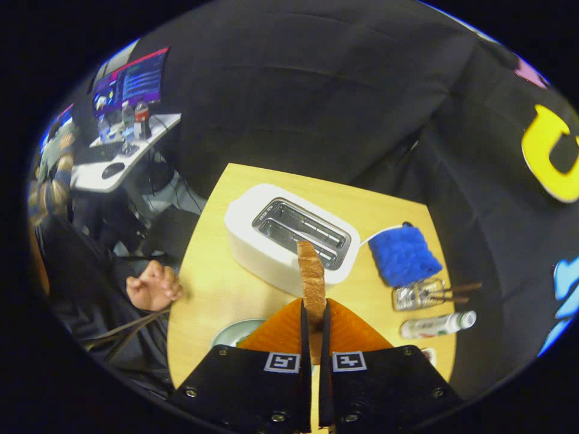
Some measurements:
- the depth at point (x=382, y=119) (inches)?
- Approximately 26.4 inches
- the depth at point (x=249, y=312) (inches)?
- Approximately 14.0 inches
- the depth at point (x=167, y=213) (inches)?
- Approximately 34.2 inches
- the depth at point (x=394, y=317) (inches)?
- Approximately 14.7 inches
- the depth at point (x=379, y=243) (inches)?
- Approximately 18.1 inches
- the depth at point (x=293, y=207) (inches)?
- Approximately 13.3 inches
